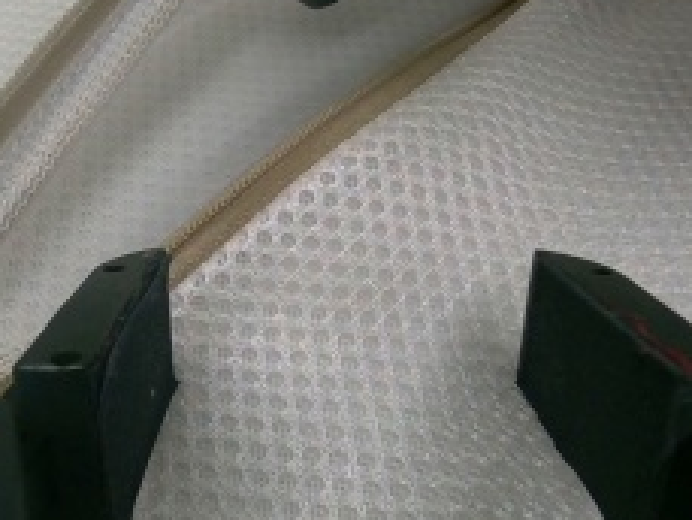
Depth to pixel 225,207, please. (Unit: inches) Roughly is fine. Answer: The depth is 4 inches.
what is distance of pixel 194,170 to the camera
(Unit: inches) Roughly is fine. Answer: The depth is 5 inches.
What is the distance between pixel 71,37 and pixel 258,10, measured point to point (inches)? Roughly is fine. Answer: Just about 2 inches.
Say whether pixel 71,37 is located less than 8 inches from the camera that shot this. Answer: Yes
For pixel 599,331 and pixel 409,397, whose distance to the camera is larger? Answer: Farther: pixel 409,397
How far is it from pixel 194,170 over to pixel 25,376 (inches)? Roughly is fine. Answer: Straight line: 3 inches.
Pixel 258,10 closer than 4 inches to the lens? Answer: No
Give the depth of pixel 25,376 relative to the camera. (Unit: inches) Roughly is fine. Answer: The camera is 2 inches from pixel 25,376.
